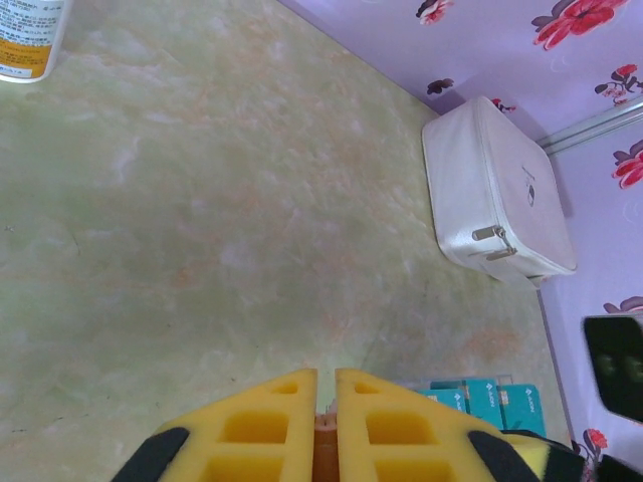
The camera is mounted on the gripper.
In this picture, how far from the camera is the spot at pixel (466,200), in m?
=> 0.497 m
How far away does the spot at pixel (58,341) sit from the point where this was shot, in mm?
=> 215 mm
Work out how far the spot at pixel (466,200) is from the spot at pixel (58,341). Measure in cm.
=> 44.6 cm
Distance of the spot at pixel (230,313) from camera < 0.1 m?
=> no
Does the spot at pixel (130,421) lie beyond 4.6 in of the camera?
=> yes
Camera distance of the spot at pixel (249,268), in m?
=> 0.313 m
